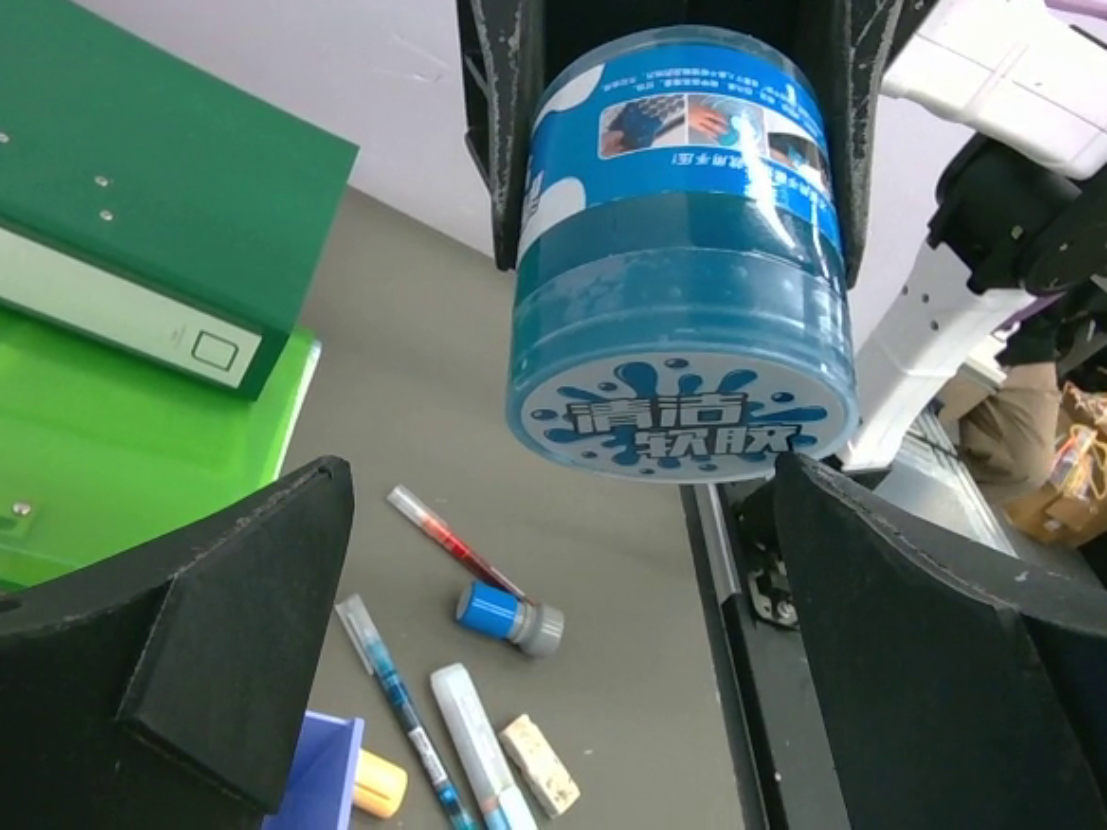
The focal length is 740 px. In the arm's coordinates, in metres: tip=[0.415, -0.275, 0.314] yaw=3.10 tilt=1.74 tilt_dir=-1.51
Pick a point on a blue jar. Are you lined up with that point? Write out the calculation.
Blue jar: at (689, 281)
Where the gripper would land if it went straight down: (558, 471)
Gap right in the image ≈ -0.006 m (as if seen from straight overhead; perspective puts the point's pixel right of the landing spot)
Gap up in the image ≈ -0.006 m (as if seen from straight overhead; perspective puts the point's pixel above the landing spot)
Image right, in the arm's axes = (cos(yaw), sin(yaw)) = (cos(3.10), sin(3.10)) = (-0.999, 0.042)
Image up, in the arm's axes = (-sin(yaw), cos(yaw)) = (-0.042, -0.999)
Move = gap right * image right + gap up * image up = -0.006 * (-0.999, 0.042) + (-0.006) * (-0.042, -0.999) = (0.006, 0.006) m
Goal = tip + move = (0.415, -0.275) + (0.006, 0.006) = (0.421, -0.269) m
Length of the move = sqrt(0.006^2 + 0.006^2) = 0.008 m
Lined up (within 0.02 m)? 0.008 < 0.02, so yes
